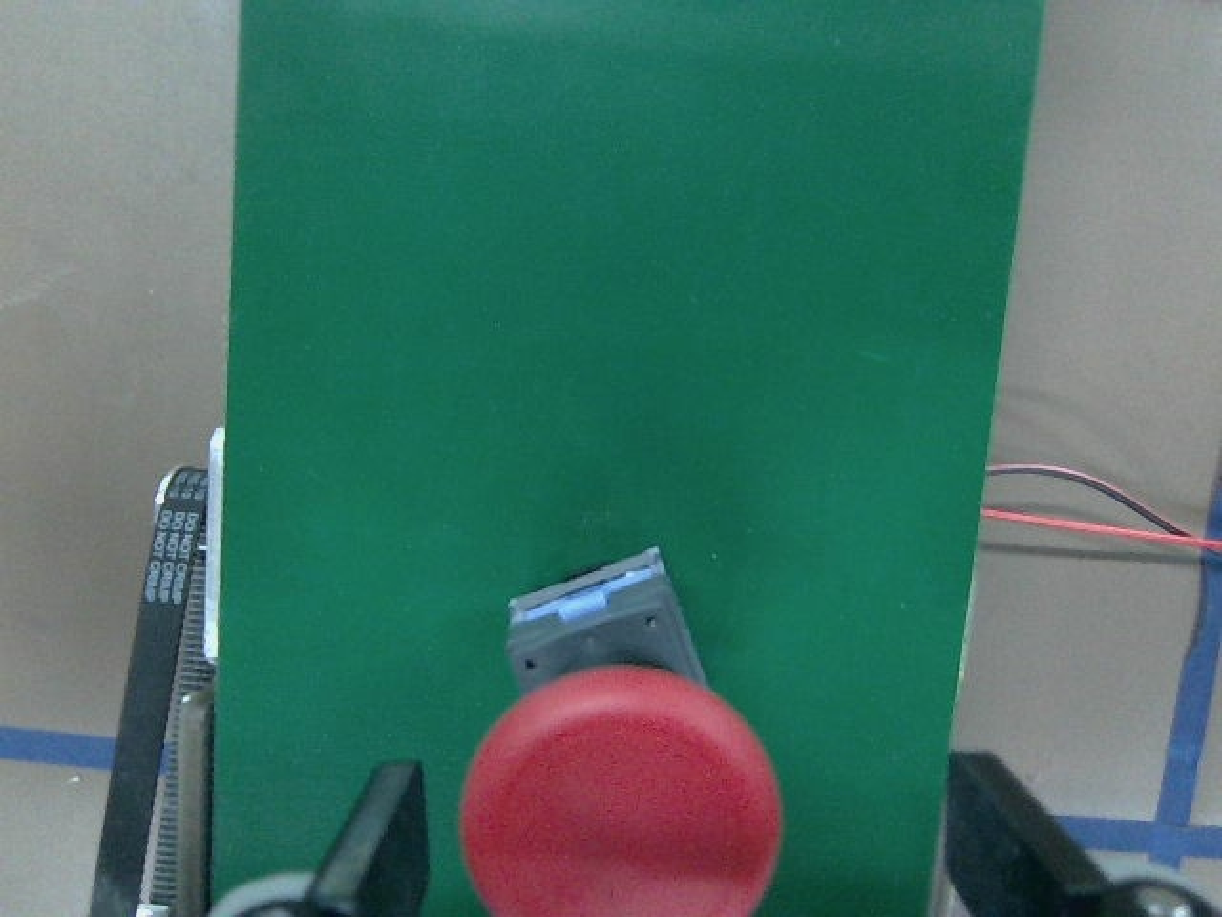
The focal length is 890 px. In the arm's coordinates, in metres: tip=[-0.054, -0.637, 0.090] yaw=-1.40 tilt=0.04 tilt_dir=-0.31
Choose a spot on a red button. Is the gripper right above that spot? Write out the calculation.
Red button: at (621, 797)
Where the gripper would land: (680, 778)
Error right in the picture: about -0.011 m
Error up in the picture: about 0.007 m (as if seen from straight overhead; perspective puts the point's pixel below the landing spot)
Picture right, in the arm's axes = (cos(yaw), sin(yaw)) = (cos(-1.40), sin(-1.40)) = (0.170, -0.985)
Picture up, in the arm's axes = (-sin(yaw), cos(yaw)) = (0.985, 0.170)
Move = error right * picture right + error up * picture up = -0.011 * (0.170, -0.985) + 0.007 * (0.985, 0.170) = (0.005, 0.012) m
Target = tip + move = (-0.054, -0.637) + (0.005, 0.012) = (-0.049, -0.625) m
Distance to move = sqrt(0.005^2 + 0.012^2) = 0.013 m
Lined up (within 0.02 m)? 0.013 < 0.02, so yes
